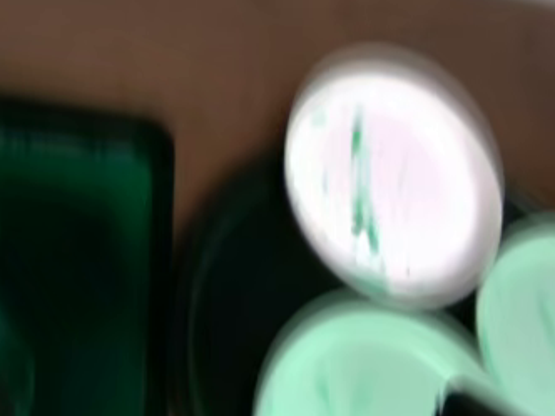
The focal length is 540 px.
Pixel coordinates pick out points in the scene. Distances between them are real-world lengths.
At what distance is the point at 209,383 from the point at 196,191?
0.130 meters

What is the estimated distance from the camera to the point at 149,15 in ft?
1.407

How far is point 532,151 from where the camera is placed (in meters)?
0.529

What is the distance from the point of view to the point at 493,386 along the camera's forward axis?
1.276 ft

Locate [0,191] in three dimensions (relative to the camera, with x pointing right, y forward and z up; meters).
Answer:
(-0.171, 0.320, 0.010)

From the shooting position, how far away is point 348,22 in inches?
20.26

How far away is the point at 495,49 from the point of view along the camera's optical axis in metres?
0.580

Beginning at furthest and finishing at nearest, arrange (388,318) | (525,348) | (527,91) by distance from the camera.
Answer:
(527,91) → (525,348) → (388,318)

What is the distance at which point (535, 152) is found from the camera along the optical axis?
0.530 metres

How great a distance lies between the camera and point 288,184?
14.80 inches

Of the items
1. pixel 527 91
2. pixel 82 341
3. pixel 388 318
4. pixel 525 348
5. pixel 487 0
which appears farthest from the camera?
pixel 487 0

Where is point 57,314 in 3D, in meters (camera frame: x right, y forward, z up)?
(-0.127, 0.301, -0.062)

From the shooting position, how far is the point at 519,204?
480mm

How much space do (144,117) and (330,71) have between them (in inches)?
6.90

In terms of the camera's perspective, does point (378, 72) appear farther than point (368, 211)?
Yes

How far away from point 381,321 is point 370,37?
0.273 m

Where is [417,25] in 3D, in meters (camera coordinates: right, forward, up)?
(0.135, 0.550, 0.178)

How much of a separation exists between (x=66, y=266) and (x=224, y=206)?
0.368 feet

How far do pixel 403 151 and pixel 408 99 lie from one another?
0.045 m

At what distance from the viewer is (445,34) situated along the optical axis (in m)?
0.560

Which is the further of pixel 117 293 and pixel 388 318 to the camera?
pixel 388 318

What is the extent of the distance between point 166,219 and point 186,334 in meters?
0.075

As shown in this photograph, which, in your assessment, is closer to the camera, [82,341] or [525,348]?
[82,341]
